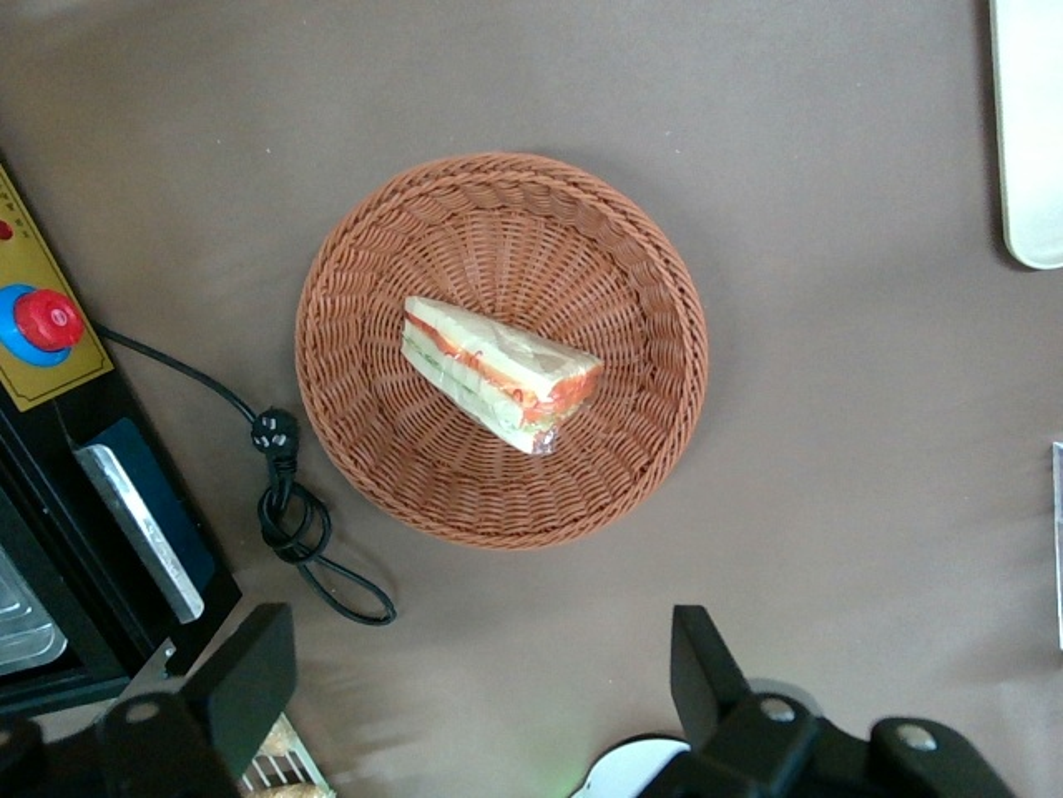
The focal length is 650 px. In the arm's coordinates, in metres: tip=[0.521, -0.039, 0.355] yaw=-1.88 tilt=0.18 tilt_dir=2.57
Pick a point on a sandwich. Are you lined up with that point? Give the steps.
Sandwich: pixel (499, 369)
Going straight down, the gripper lands at: (532, 353)
Error right in the picture ≈ -0.021 m
Error up in the picture ≈ -0.008 m
Picture right, in the arm's axes = (cos(yaw), sin(yaw)) = (cos(-1.88), sin(-1.88)) = (-0.304, -0.953)
Picture up, in the arm's axes = (-sin(yaw), cos(yaw)) = (0.953, -0.304)
Move = error right × picture right + error up × picture up = -0.021 × (-0.304, -0.953) + (-0.008) × (0.953, -0.304) = (-0.001, 0.022) m
New position = tip + move = (0.521, -0.039) + (-0.001, 0.022) = (0.520, -0.017) m
Length of the move = √((-0.001)² + 0.022²) = 0.022 m
Lined up (within 0.02 m)? 0.022 ≥ 0.02, so no
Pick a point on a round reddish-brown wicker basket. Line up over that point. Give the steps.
Round reddish-brown wicker basket: pixel (357, 300)
Going straight down, the gripper lands at: (532, 353)
Error right in the picture ≈ -0.132 m
Error up in the picture ≈ 0.022 m
Picture right, in the arm's axes = (cos(yaw), sin(yaw)) = (cos(-1.88), sin(-1.88)) = (-0.304, -0.953)
Picture up, in the arm's axes = (-sin(yaw), cos(yaw)) = (0.953, -0.304)
Move = error right × picture right + error up × picture up = -0.132 × (-0.304, -0.953) + 0.022 × (0.953, -0.304) = (0.061, 0.119) m
New position = tip + move = (0.521, -0.039) + (0.061, 0.119) = (0.582, 0.080) m
Length of the move = √(0.061² + 0.119²) = 0.134 m
Lined up before moving (within 0.02 m)? 0.134 ≥ 0.02, so no
